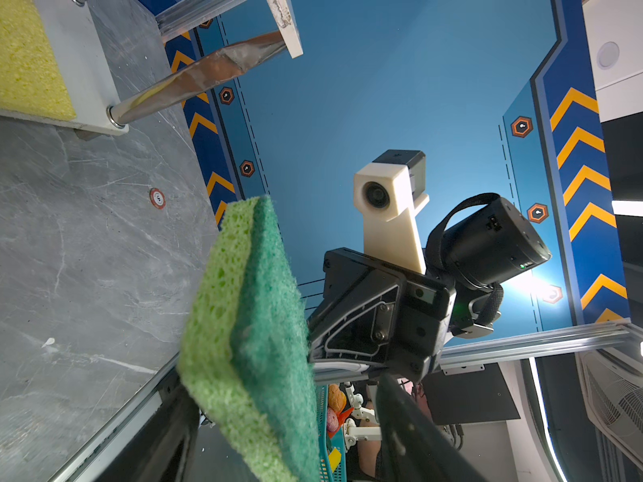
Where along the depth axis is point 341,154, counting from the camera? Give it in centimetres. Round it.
73 centimetres.

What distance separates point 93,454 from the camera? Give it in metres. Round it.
0.30 metres.

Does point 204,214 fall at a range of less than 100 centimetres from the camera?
Yes.

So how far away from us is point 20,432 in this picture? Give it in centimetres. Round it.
24 centimetres.

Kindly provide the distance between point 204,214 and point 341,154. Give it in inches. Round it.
15 inches.

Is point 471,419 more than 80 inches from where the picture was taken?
No.

